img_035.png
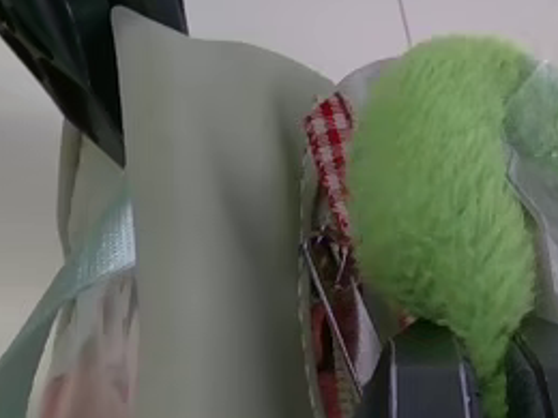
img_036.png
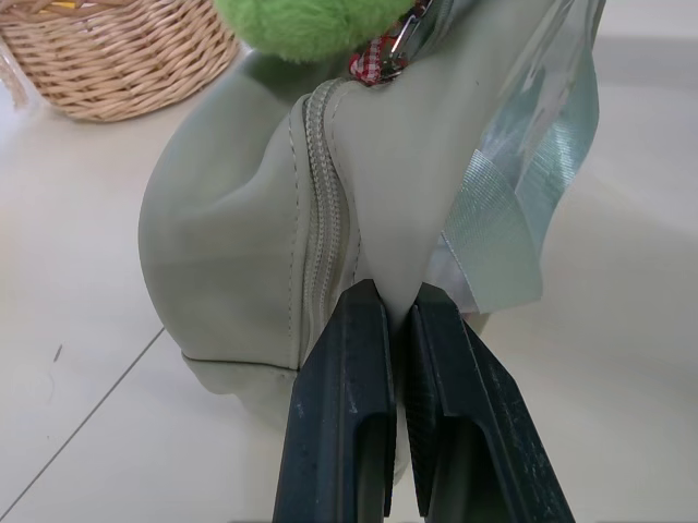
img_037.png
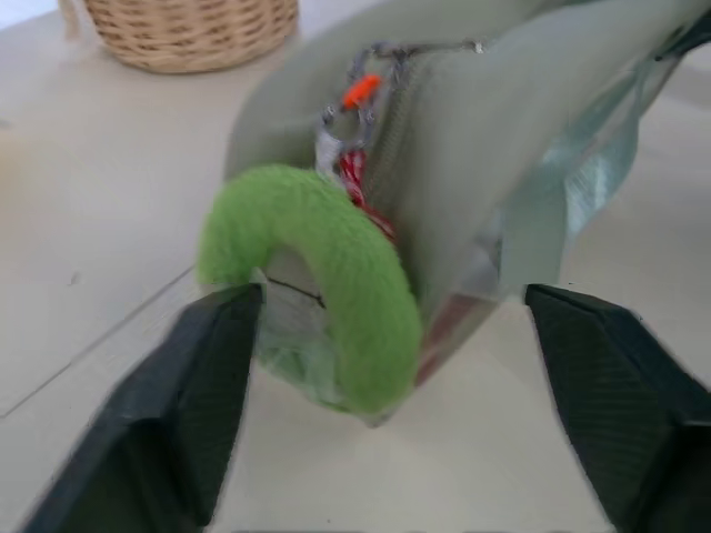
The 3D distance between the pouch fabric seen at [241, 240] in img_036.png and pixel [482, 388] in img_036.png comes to 2.6 inches.
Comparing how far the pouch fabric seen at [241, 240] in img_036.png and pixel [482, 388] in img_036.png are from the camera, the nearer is pixel [482, 388] in img_036.png.
